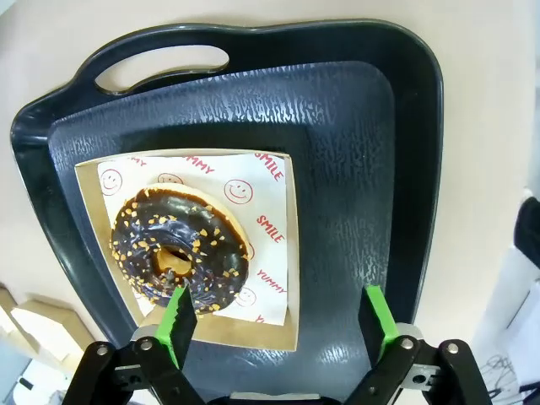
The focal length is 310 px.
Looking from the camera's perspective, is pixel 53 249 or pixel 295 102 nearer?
pixel 295 102

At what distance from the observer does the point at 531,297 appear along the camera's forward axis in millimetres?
1178

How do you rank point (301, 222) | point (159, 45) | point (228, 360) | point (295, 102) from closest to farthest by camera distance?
point (159, 45)
point (295, 102)
point (301, 222)
point (228, 360)

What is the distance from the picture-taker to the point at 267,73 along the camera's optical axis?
149mm

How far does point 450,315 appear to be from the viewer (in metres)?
0.22

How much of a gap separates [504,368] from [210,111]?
2349 millimetres

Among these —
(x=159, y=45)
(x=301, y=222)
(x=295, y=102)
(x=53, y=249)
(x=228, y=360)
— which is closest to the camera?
(x=159, y=45)

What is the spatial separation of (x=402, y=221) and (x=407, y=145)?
48mm

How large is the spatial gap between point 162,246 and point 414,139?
15.3 cm

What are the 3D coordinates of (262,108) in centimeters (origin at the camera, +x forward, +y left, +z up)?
(15.9, 0.6, 5.4)

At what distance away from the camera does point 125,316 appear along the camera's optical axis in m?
0.28

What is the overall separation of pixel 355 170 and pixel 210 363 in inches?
9.90

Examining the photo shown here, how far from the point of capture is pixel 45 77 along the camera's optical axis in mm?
166

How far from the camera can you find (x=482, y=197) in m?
0.17

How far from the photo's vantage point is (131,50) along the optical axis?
4.93 inches

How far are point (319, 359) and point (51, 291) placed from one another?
323 millimetres

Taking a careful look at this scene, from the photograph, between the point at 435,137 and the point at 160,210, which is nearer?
the point at 435,137

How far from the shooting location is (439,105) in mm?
122

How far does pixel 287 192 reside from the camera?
0.17 metres

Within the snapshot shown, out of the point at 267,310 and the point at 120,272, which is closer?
the point at 120,272

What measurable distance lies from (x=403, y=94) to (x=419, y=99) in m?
0.01

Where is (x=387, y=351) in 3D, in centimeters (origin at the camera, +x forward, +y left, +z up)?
(9.0, -3.8, -4.7)

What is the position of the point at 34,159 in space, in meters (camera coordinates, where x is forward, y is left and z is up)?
(0.187, 0.189, 0.040)
